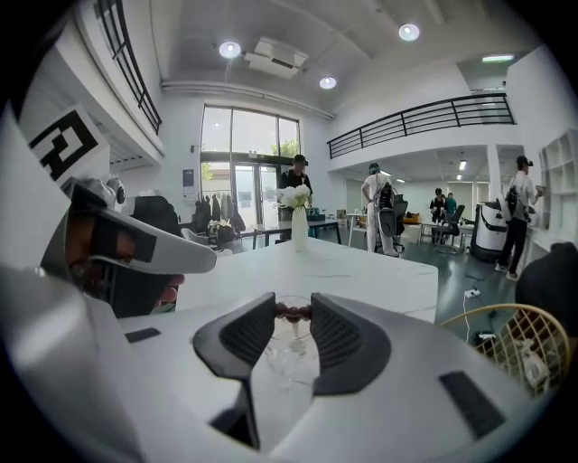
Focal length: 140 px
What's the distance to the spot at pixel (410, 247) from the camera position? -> around 2.420 m
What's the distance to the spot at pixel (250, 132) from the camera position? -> around 3.781 m
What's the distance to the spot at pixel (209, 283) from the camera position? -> around 0.385 m
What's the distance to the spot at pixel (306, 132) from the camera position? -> around 4.463 m
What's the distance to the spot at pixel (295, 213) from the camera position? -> around 0.593 m
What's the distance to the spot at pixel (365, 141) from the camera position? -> around 3.569 m
